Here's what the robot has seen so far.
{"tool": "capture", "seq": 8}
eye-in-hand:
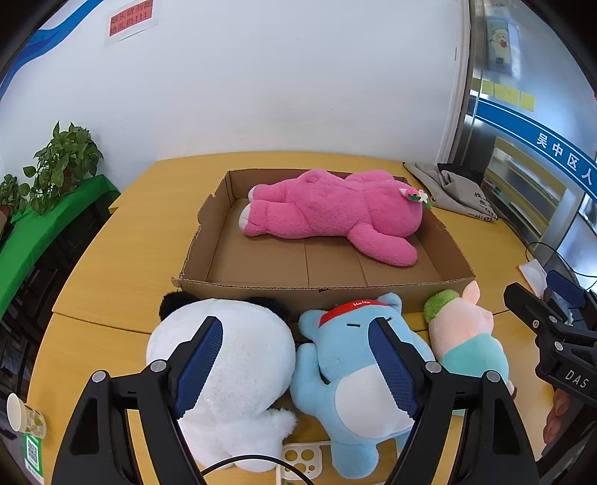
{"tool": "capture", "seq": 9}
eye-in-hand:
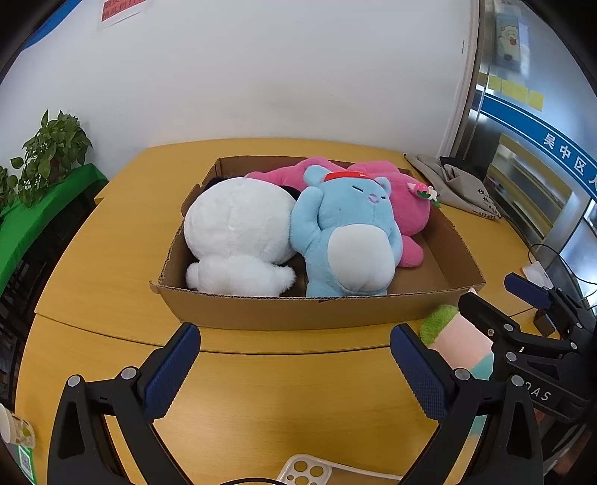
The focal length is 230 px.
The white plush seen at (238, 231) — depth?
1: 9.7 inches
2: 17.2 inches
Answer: 1
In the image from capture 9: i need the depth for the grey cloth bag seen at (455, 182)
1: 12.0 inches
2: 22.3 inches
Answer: 2
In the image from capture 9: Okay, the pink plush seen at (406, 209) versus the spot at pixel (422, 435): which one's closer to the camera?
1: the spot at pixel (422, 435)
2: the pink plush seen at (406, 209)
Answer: 1
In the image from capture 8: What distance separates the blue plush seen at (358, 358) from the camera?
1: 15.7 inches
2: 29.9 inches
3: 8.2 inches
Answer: 3
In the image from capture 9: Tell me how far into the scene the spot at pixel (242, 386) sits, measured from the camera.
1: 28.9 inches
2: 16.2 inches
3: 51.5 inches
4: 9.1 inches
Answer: 4
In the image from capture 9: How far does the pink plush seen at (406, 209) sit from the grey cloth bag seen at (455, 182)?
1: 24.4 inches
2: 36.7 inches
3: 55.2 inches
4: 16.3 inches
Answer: 4
